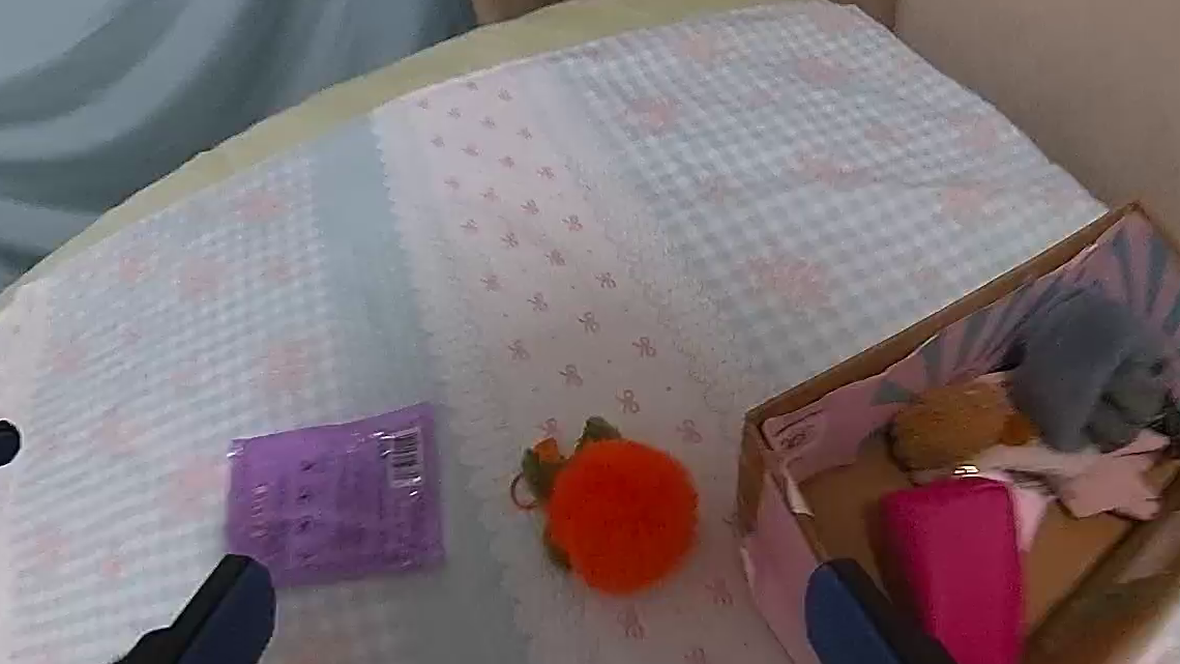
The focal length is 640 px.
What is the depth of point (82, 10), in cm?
58.2
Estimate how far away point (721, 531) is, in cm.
31.3
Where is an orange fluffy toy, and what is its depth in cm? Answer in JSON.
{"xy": [622, 500], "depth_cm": 28.7}
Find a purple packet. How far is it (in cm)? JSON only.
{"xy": [334, 500], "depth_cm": 36.6}
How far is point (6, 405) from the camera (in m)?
0.492
